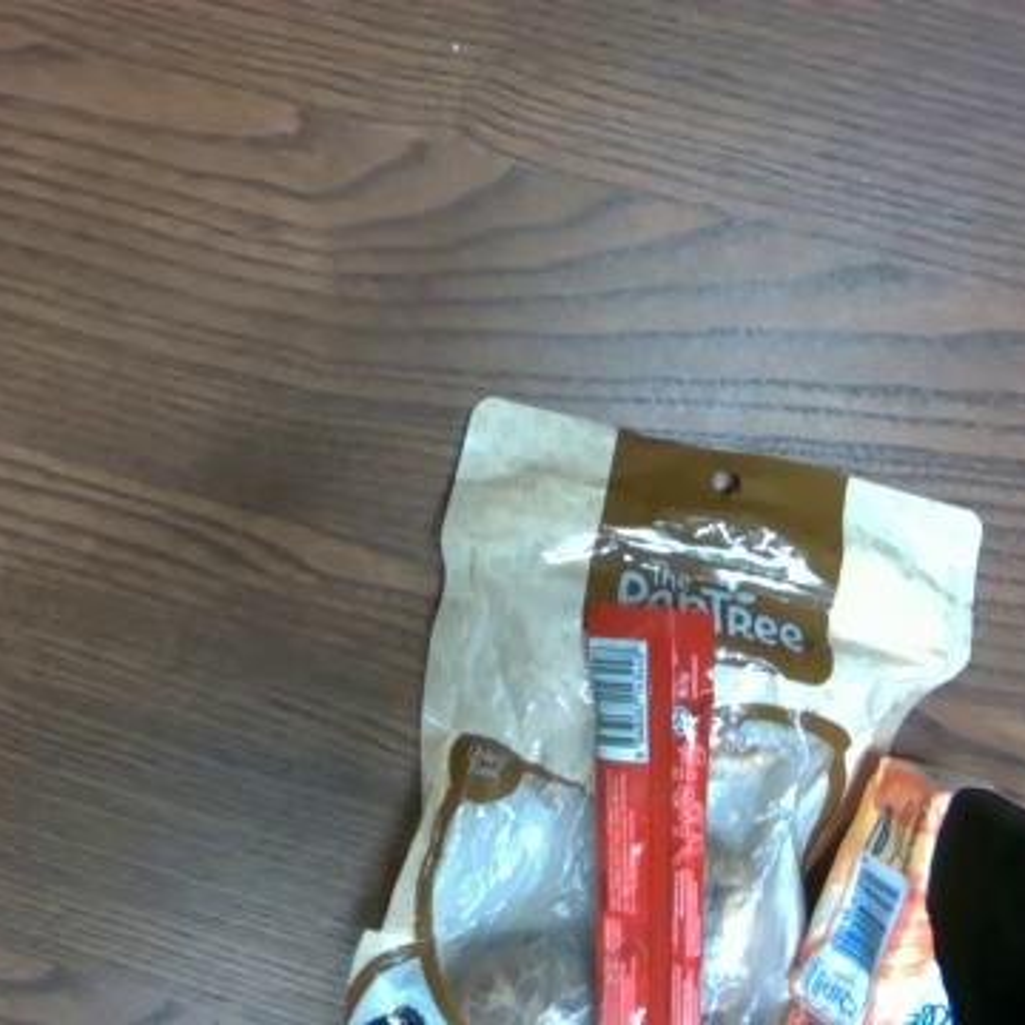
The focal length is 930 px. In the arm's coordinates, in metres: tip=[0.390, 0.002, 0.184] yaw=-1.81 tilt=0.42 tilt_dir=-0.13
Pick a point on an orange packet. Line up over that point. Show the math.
Orange packet: pixel (864, 978)
Spot straight below the gripper: (452, 605)
Gap right in the image ≈ 0.113 m
Gap up in the image ≈ -0.097 m
Image right, in the arm's axes = (cos(yaw), sin(yaw)) = (cos(-1.81), sin(-1.81)) = (-0.237, -0.972)
Image up, in the arm's axes = (-sin(yaw), cos(yaw)) = (0.972, -0.237)
Move = gap right × image right + gap up × image up = 0.113 × (-0.237, -0.972) + (-0.097) × (0.972, -0.237) = (-0.121, -0.087) m
Target = tip + move = (0.390, 0.002) + (-0.121, -0.087) = (0.269, -0.085) m
Length of the move = √((-0.121)² + (-0.087)²) = 0.149 m
Lined up before the move (within 0.02 m)? 0.149 ≥ 0.02, so no
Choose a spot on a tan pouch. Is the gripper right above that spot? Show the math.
Tan pouch: pixel (605, 513)
Spot straight below the gripper: (452, 605)
Gap right in the image ≈ 0.044 m
Gap up in the image ≈ 0.028 m
Image right, in the arm's axes = (cos(yaw), sin(yaw)) = (cos(-1.81), sin(-1.81)) = (-0.237, -0.972)
Image up, in the arm's axes = (-sin(yaw), cos(yaw)) = (0.972, -0.237)
Move = gap right × image right + gap up × image up = 0.044 × (-0.237, -0.972) + 0.028 × (0.972, -0.237) = (0.017, -0.049) m
Target = tip + move = (0.390, 0.002) + (0.017, -0.049) = (0.407, -0.047) m
Length of the move = √(0.017² + (-0.049)²) = 0.052 m
Lined up (within 0.02 m)? 0.052 ≥ 0.02, so no
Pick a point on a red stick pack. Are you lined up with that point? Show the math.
Red stick pack: pixel (647, 642)
Spot straight below the gripper: (452, 605)
Gap right in the image ≈ 0.053 m
Gap up in the image ≈ -0.006 m
Image right, in the arm's axes = (cos(yaw), sin(yaw)) = (cos(-1.81), sin(-1.81)) = (-0.237, -0.972)
Image up, in the arm's axes = (-sin(yaw), cos(yaw)) = (0.972, -0.237)
Move = gap right × image right + gap up × image up = 0.053 × (-0.237, -0.972) + (-0.006) × (0.972, -0.237) = (-0.018, -0.050) m
Target = tip + move = (0.390, 0.002) + (-0.018, -0.050) = (0.372, -0.048) m
Length of the move = √((-0.018)² + (-0.050)²) = 0.053 m
Lined up (within 0.02 m)? 0.053 ≥ 0.02, so no
